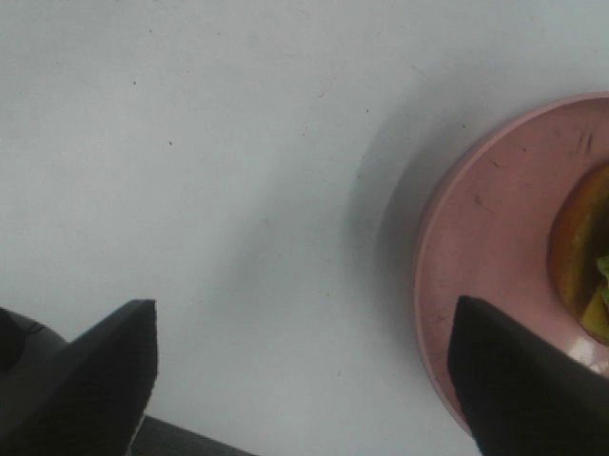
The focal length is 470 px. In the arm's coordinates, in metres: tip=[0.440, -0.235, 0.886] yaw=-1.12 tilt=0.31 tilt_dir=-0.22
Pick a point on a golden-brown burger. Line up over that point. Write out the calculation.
Golden-brown burger: at (582, 256)
Going straight down, the gripper lands at: (249, 236)
Error right in the image ~ 0.161 m
Error up in the image ~ -0.006 m
Image right, in the arm's axes = (cos(yaw), sin(yaw)) = (cos(-1.12), sin(-1.12)) = (0.436, -0.900)
Image up, in the arm's axes = (-sin(yaw), cos(yaw)) = (0.900, 0.436)
Move = error right * image right + error up * image up = 0.161 * (0.436, -0.900) + (-0.006) * (0.900, 0.436) = (0.065, -0.148) m
Target = tip + move = (0.440, -0.235) + (0.065, -0.148) = (0.505, -0.383) m
Distance to move = sqrt(0.065**2 + (-0.148)**2) = 0.162 m
Lined up before moving (within 0.02 m)? 0.162 >= 0.02, so no
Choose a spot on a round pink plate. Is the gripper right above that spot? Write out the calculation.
Round pink plate: at (485, 246)
Going straight down, the gripper lands at: (249, 236)
Error right in the image ~ 0.133 m
Error up in the image ~ -0.008 m
Image right, in the arm's axes = (cos(yaw), sin(yaw)) = (cos(-1.12), sin(-1.12)) = (0.436, -0.900)
Image up, in the arm's axes = (-sin(yaw), cos(yaw)) = (0.900, 0.436)
Move = error right * image right + error up * image up = 0.133 * (0.436, -0.900) + (-0.008) * (0.900, 0.436) = (0.051, -0.123) m
Target = tip + move = (0.440, -0.235) + (0.051, -0.123) = (0.491, -0.358) m
Distance to move = sqrt(0.051**2 + (-0.123)**2) = 0.133 m
Lined up (within 0.02 m)? 0.133 >= 0.02, so no
